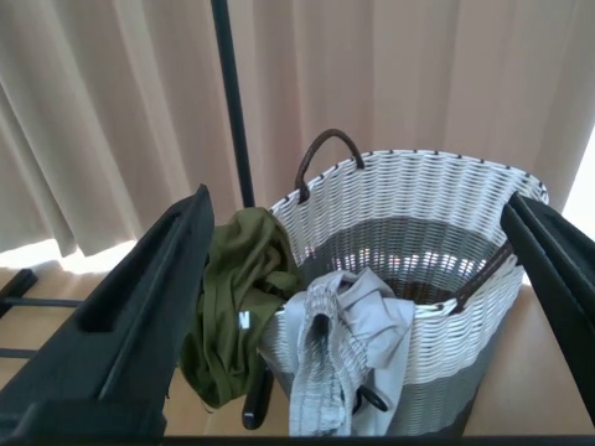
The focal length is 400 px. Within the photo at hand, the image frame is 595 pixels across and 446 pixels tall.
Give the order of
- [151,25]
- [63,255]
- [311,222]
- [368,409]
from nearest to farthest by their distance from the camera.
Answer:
[368,409]
[311,222]
[151,25]
[63,255]

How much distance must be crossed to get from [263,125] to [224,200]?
8.97 inches

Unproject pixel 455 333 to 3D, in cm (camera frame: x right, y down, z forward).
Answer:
(17.0, 11.9, 41.9)

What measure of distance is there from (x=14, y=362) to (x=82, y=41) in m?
0.676

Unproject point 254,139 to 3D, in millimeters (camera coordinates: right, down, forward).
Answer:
(-98, -195, 944)

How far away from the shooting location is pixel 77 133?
945 mm

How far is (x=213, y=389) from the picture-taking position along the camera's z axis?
0.482 m

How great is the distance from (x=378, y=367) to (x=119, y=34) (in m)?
0.807

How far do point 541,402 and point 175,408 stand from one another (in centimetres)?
69.7

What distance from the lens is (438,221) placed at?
715mm

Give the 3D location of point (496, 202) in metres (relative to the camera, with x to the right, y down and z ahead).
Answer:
(0.332, -0.035, 0.647)

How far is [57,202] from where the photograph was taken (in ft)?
3.372

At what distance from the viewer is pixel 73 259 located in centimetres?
112.8

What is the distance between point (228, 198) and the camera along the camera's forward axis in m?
1.040

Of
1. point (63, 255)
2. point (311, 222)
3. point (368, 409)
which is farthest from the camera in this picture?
point (63, 255)

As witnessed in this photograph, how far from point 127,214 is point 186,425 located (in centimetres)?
55.2

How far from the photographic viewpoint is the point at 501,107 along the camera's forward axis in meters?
0.875

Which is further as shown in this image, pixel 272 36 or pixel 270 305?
pixel 272 36

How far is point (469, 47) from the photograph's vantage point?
0.816 meters

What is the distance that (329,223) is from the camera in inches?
25.82

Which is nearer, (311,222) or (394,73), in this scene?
(311,222)

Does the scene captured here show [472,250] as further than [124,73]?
No

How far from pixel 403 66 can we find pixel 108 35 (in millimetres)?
603
